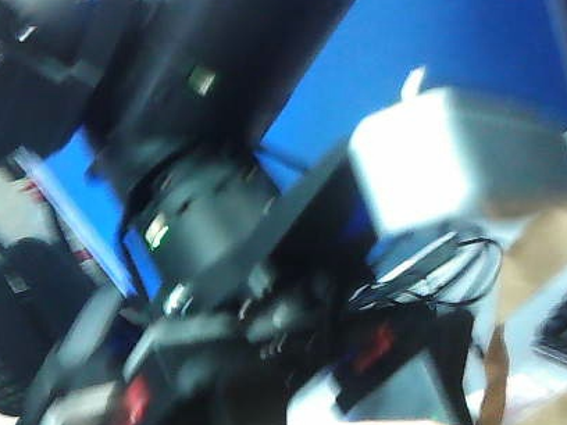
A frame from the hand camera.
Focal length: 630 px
Q: Quick one: the surface at (282, 259) or the surface at (224, 59), which is farther out from the camera? Answer in a sentence.
A: Of the surface at (224, 59) and the surface at (282, 259), the more remote from the camera is the surface at (224, 59).
Q: From where the camera sits, does the surface at (225, 99) lie nearer than the surface at (406, 42)? Return a boolean.
A: True
Q: Which is closer: the surface at (136, 177), the surface at (288, 215)? Answer in a sentence.
A: Between the surface at (136, 177) and the surface at (288, 215), the lens is nearest to the surface at (288, 215).
Q: If I drew a straight line from the surface at (288, 215) to the surface at (136, 177), how long would it be? Answer in a sentence.
A: The actual distance between the surface at (288, 215) and the surface at (136, 177) is close to 7 cm.
Q: What is the direct line distance between the surface at (224, 59) and the surface at (10, 271)? Answer in a sentence.
A: The direct distance between the surface at (224, 59) and the surface at (10, 271) works out to 121 cm.
Q: How far from the camera would you say the surface at (10, 271) is? Use a full sentence.
A: The distance from the camera to the surface at (10, 271) comes out to 128 cm.
